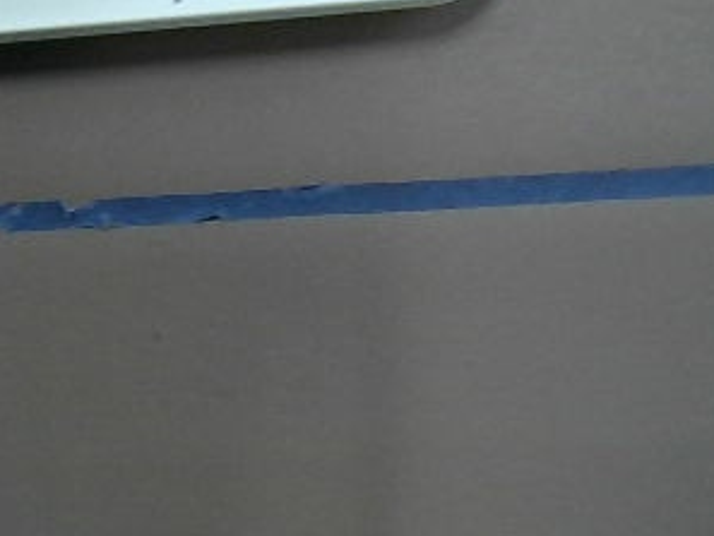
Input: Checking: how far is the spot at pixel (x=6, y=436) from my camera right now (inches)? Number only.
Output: 13.8
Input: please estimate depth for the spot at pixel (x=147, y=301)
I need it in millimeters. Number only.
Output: 359
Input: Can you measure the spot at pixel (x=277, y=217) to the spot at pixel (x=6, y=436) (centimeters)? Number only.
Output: 11.4
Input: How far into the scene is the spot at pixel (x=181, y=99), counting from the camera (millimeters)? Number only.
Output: 374
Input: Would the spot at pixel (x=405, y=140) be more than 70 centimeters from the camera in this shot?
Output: No
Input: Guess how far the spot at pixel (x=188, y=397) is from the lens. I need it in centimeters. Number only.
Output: 35.3
